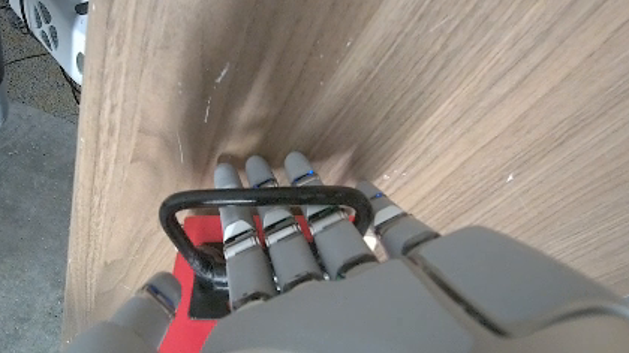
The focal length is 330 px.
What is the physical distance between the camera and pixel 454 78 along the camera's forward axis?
6.70 inches

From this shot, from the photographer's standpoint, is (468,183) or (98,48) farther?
(468,183)

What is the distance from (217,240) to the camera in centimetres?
16.6

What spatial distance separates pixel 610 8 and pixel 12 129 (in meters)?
1.34

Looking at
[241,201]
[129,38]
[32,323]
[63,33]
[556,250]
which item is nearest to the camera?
[241,201]

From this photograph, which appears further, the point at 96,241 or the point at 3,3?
the point at 3,3

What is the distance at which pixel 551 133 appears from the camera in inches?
7.79

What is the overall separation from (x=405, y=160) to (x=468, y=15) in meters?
0.07

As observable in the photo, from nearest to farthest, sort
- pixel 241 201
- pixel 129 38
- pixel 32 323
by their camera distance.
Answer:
pixel 241 201
pixel 129 38
pixel 32 323

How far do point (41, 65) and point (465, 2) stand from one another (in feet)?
4.11

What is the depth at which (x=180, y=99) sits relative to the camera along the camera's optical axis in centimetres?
16.3

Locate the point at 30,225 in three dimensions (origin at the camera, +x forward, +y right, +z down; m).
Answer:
(0.829, -0.809, 0.126)

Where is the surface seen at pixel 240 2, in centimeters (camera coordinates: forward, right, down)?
(13.7, -3.1, -6.5)

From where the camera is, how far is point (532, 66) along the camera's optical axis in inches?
6.72

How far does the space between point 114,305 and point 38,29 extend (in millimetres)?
661

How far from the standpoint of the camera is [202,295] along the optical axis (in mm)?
145

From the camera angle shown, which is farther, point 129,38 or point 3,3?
point 3,3

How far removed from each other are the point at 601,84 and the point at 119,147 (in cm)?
24.4

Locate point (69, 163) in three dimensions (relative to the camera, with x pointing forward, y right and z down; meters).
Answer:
(0.991, -0.807, -0.040)

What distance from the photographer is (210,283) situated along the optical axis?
146mm

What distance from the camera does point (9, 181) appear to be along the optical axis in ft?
2.82

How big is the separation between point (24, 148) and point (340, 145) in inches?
46.91

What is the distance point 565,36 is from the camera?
0.533 feet
